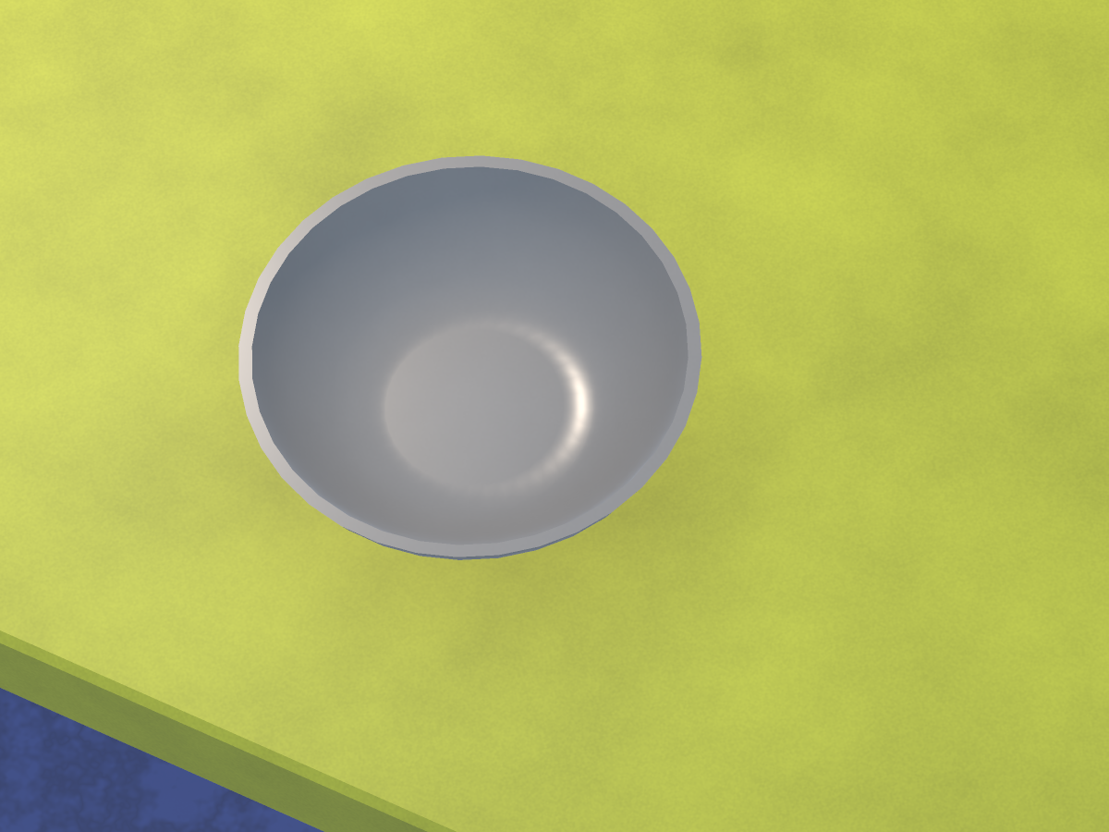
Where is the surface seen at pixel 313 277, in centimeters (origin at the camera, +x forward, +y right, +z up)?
(108.3, -5.5, 3.1)

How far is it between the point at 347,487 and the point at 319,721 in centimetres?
5.4

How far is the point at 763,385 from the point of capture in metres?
1.088

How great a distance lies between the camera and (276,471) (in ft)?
3.545

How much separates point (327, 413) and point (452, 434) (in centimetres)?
2.9

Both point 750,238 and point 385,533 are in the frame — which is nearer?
point 385,533

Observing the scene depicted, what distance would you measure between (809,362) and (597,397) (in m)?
0.050

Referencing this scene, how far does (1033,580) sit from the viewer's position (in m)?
1.062

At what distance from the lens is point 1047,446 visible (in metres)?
1.079

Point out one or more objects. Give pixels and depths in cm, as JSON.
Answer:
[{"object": "bowl", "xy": [469, 357], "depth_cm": 108.9}]

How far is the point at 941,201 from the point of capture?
1111 mm

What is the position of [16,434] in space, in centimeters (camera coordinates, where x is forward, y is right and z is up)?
(108.7, -12.3, -0.4)

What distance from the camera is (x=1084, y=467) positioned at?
3.529 ft

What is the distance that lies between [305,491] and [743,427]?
0.106 metres

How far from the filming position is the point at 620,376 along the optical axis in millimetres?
1081

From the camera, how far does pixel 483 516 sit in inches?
42.03
